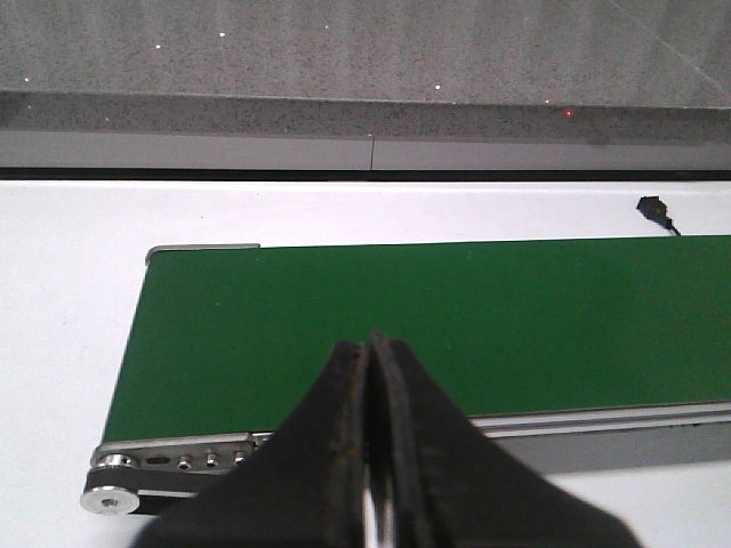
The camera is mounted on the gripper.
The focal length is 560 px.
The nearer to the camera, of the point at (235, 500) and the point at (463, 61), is the point at (235, 500).
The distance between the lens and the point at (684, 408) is 337 mm.
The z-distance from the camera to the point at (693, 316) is 387 mm.
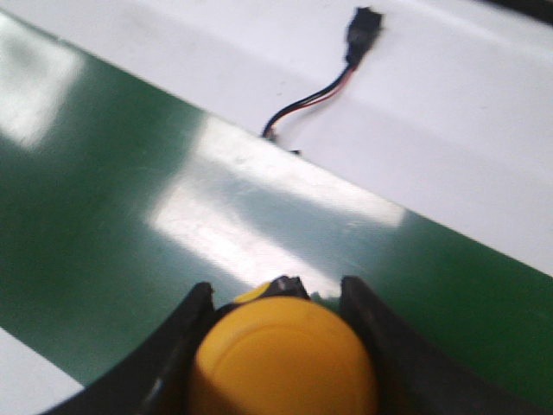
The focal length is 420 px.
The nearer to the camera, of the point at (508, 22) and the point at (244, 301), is the point at (244, 301).
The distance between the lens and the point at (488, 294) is 192 mm.
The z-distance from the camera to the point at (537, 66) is 288 mm.
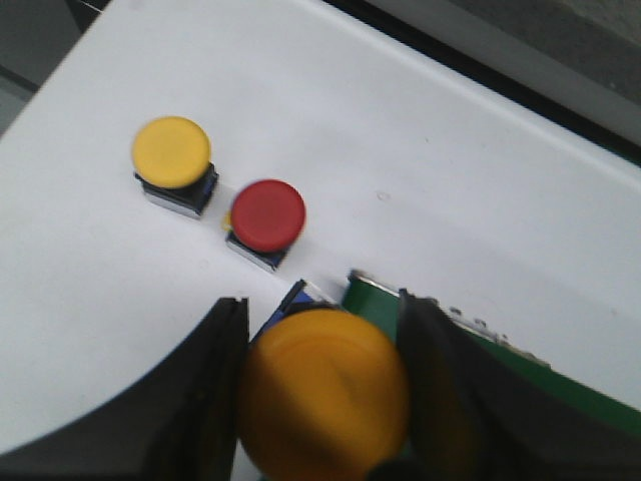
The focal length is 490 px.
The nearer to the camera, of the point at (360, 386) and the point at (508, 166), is the point at (360, 386).
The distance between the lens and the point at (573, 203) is 363 mm.
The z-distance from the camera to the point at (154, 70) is 339 mm.
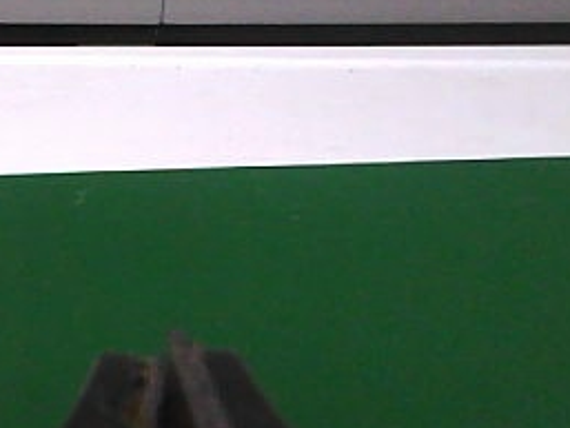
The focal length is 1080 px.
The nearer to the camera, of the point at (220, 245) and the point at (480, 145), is the point at (220, 245).
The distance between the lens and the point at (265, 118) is 566 mm.
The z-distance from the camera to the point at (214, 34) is 612 mm.
